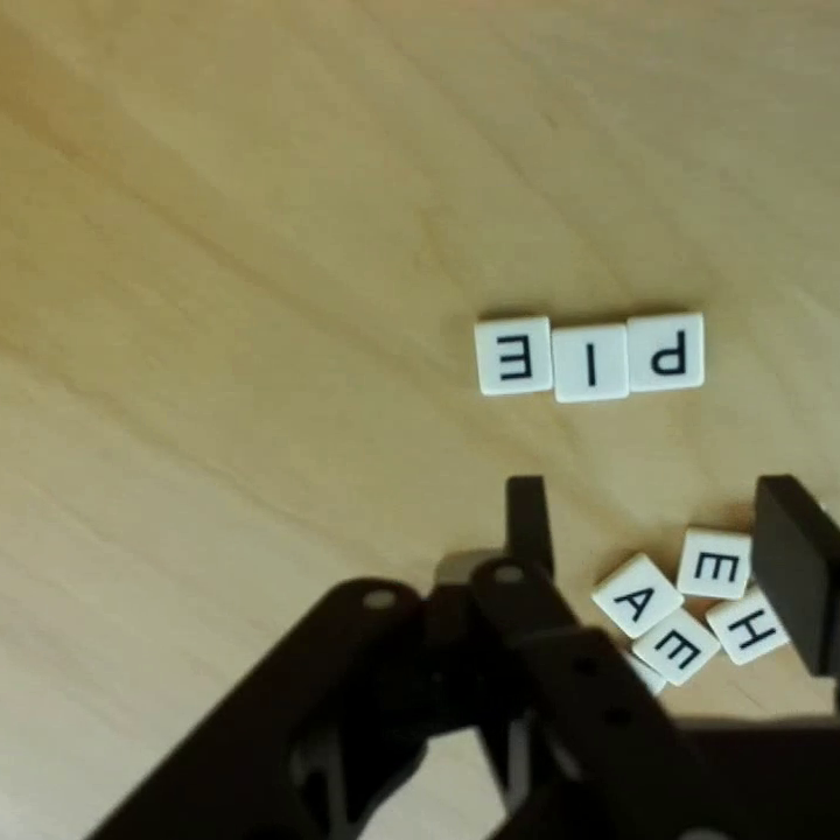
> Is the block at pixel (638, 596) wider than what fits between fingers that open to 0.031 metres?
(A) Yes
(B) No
B
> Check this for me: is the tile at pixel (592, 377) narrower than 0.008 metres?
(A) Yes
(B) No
B
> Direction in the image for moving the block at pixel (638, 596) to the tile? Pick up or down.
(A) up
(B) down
A
